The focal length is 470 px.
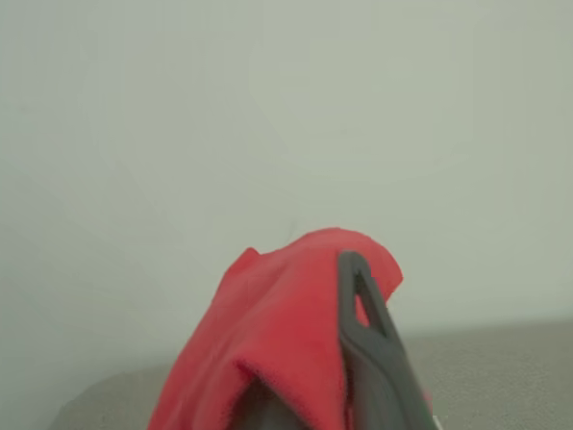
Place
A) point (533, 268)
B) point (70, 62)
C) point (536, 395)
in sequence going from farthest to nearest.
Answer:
point (533, 268) > point (536, 395) > point (70, 62)

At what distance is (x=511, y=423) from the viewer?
421mm

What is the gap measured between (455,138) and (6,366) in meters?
0.57

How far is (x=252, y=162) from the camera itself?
477 mm

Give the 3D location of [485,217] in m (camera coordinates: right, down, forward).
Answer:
(0.241, 0.003, 0.557)

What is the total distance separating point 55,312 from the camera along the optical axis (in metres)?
0.53

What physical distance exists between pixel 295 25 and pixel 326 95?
68 millimetres

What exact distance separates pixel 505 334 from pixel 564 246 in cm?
15.3

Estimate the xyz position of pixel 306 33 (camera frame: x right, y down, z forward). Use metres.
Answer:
(0.019, -0.156, 0.420)

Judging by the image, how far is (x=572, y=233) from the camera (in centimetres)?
59.3

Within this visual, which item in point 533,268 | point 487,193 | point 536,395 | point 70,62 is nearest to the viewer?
point 70,62

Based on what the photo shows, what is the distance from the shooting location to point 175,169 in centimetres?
46.9

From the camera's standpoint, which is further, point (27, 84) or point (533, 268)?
point (533, 268)

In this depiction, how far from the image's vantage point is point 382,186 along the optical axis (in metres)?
0.51

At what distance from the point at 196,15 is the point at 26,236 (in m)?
0.27

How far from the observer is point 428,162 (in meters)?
0.51

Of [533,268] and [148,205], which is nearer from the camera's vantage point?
[148,205]

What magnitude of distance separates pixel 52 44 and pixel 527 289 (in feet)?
2.04

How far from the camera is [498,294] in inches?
24.83

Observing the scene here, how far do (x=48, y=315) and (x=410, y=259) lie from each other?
42.0 centimetres

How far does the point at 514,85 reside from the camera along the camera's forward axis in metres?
0.47

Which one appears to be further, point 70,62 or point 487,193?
point 487,193

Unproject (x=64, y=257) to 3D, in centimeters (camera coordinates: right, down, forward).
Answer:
(-22.6, 4.4, 49.6)
